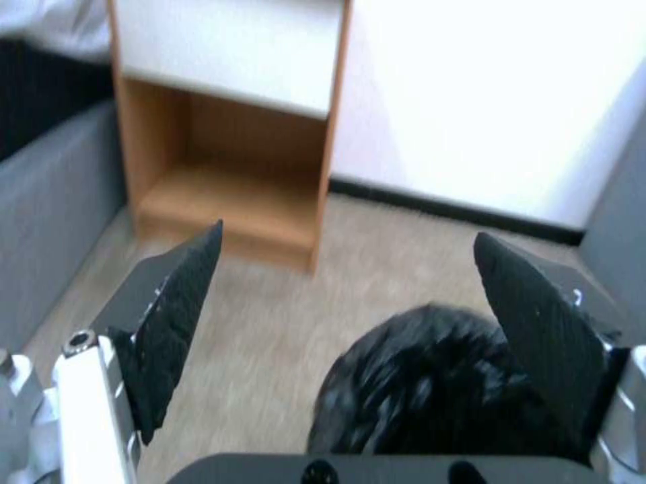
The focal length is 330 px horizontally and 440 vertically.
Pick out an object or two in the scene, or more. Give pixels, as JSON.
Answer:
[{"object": "bin", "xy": [431, 390]}]

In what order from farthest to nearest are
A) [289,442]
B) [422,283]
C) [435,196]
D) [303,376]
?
1. [435,196]
2. [422,283]
3. [303,376]
4. [289,442]

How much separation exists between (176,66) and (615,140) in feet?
3.68

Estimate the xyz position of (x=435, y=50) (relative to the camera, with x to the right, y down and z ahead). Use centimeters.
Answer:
(29.3, -36.8, 84.5)

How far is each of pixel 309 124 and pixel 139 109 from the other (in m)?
0.41

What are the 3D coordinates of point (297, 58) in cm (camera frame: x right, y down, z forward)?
(-4.1, -22.8, 54.7)

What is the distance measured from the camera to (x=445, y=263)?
2.827ft

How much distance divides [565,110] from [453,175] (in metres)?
0.31

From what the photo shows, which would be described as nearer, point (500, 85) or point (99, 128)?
point (99, 128)

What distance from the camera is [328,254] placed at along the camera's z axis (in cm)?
79.6

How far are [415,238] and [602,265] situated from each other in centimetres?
53.5

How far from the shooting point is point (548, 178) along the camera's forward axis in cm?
96.3

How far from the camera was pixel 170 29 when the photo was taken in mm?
534

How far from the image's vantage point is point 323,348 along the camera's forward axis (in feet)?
1.98

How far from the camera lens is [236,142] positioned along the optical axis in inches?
35.96

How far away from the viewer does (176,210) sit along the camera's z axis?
69.0 cm

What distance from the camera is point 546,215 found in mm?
1011
